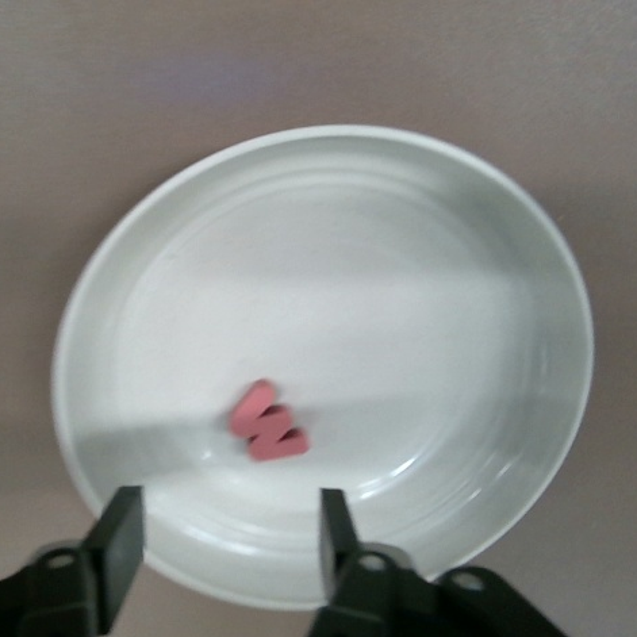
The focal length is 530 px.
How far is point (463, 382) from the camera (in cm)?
21.8
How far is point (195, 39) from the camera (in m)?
0.172
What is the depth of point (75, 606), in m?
0.097
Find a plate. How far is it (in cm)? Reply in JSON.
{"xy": [509, 230], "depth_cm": 18.5}
